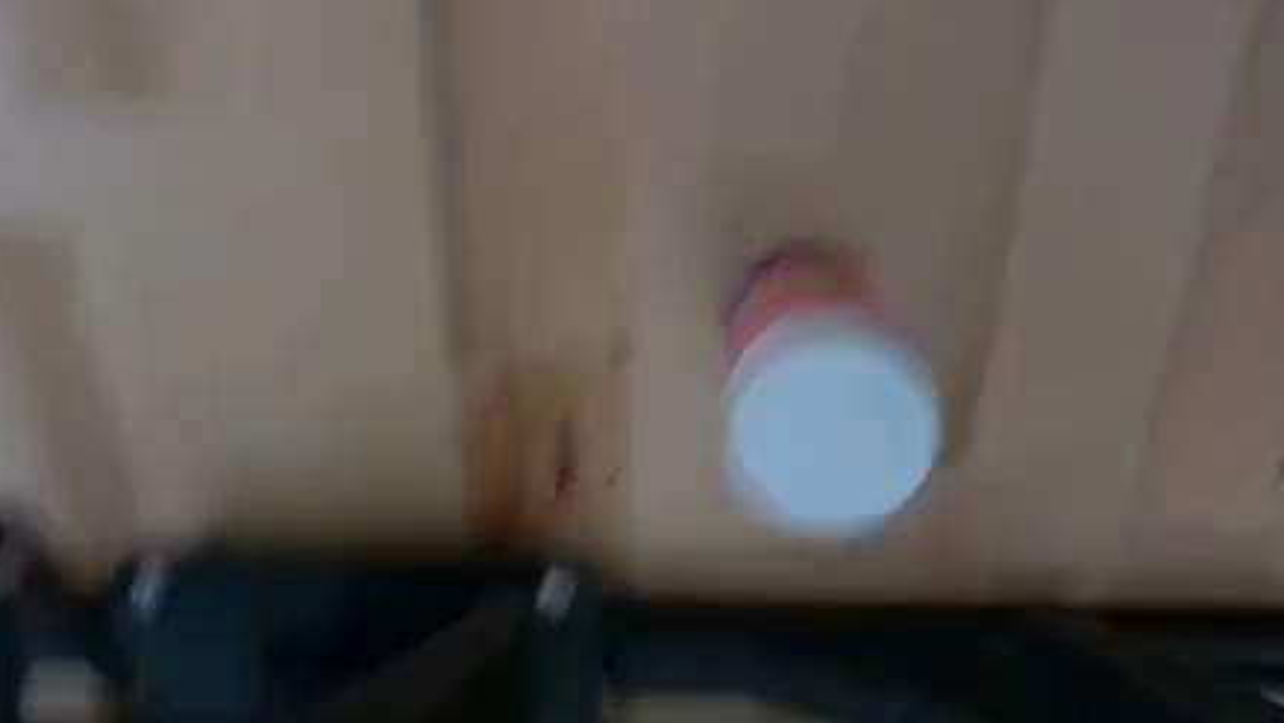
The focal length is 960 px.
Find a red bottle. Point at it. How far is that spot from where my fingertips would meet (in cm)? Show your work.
Where the fingertips would meet: pixel (791, 654), depth ≈ 11.0 cm
Red bottle: pixel (830, 415), depth ≈ 17.7 cm
Ahead = object depth - fingertip depth = 17.7 - 11.0 = 6.7 cm
Right of the fingertips ≈ 1.3 cm
Down from the fingertips ≈ -3.2 cm
Straight-line distance = sqrt(ahead^2 + right^2 + down^2) = sqrt(6.7^2 + 1.3^2 + (-3.2)^2) = 7.5 cm
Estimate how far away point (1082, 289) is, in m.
0.245
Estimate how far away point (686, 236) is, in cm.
23.7
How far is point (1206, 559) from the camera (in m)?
0.282
